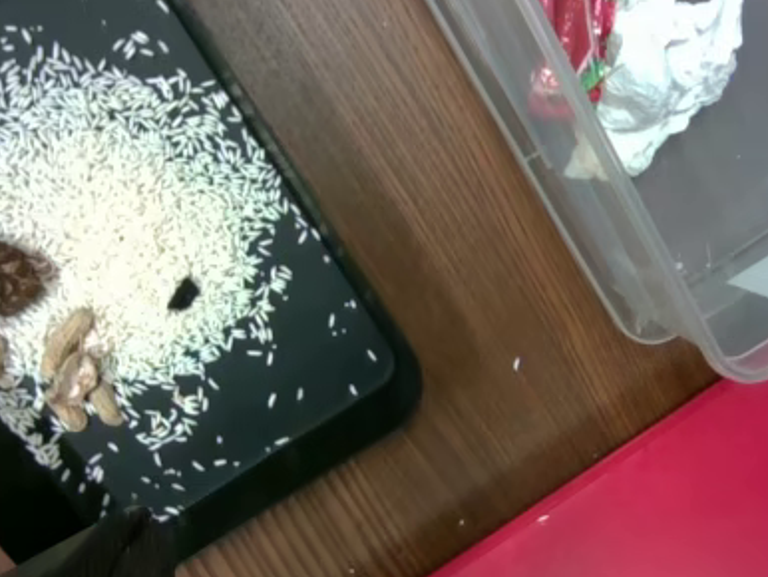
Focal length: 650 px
The black tray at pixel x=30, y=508 is located 29.2 centimetres from the end effector's fingertips.
